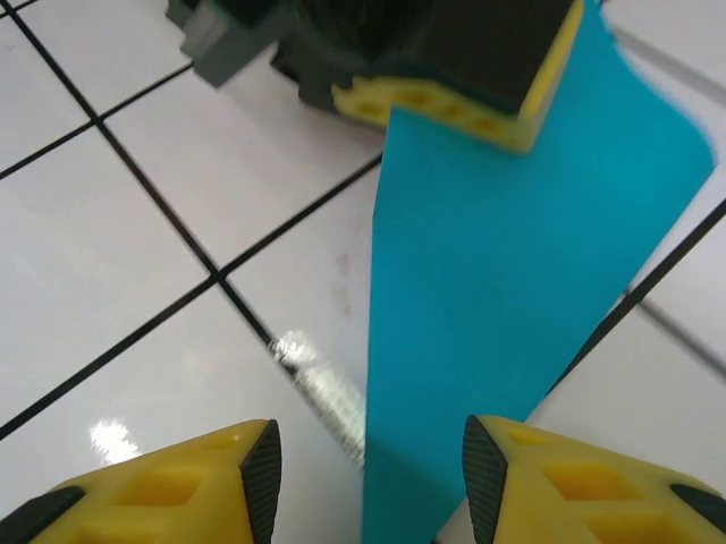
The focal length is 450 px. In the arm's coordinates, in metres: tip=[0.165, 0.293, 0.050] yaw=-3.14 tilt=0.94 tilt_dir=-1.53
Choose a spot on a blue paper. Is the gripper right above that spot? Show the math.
Blue paper: pixel (505, 254)
Going straight down, the gripper lands at: (379, 459)
Error right in the image ≈ 0.043 m
Error up in the image ≈ 0.060 m
Image right, in the arm's axes = (cos(yaw), sin(yaw)) = (cos(-3.14), sin(-3.14)) = (-1.000, -0.002)
Image up, in the arm's axes = (-sin(yaw), cos(yaw)) = (0.002, -1.000)
Move = error right · image right + error up · image up = 0.043 · (-1.000, -0.002) + 0.060 · (0.002, -1.000) = (-0.043, -0.060) m
Goal = tip + move = (0.165, 0.293) + (-0.043, -0.060) = (0.122, 0.233) m
Length of the move = √((-0.043)² + (-0.060)²) = 0.074 m
Lined up (within 0.02 m)? 0.074 ≥ 0.02, so no
